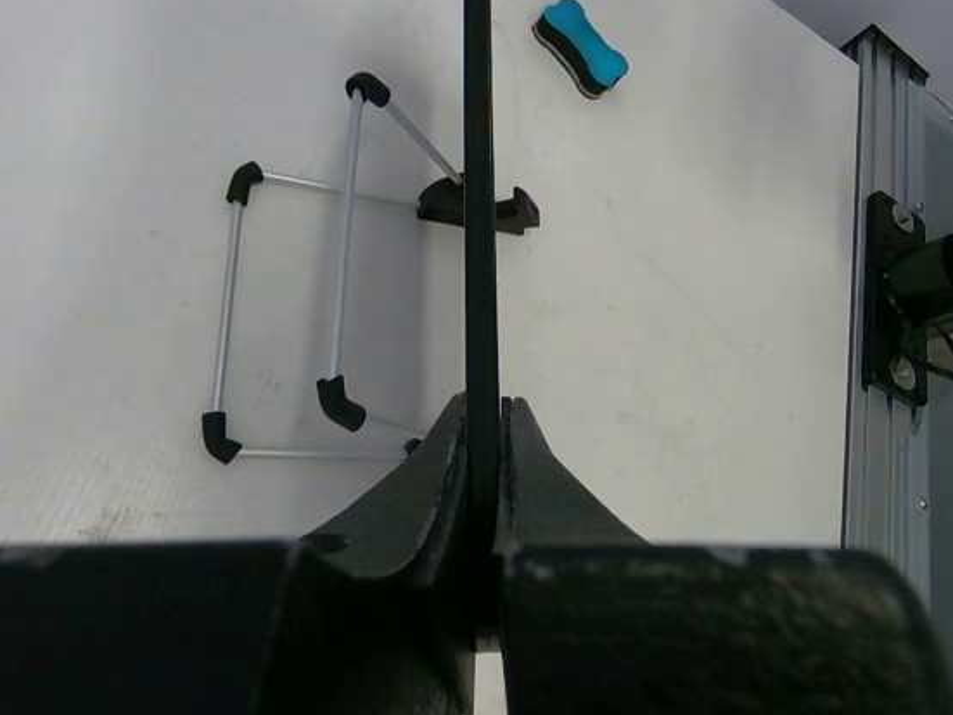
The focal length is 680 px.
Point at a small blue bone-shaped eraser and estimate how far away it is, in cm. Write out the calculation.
Position in the image: (564, 32)
Endpoints: (547, 7), (613, 87)
Size in the image = sqrt((613 - 547)^2 + (87 - 7)^2) = 104 px
Physical size: about 7.4 cm
Distance from the camera = focal length * physical size / size in the image = 680 * 7.4 / 104 = 48.4 cm
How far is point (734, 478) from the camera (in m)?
0.46
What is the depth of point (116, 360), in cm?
31.3
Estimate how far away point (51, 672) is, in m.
0.03
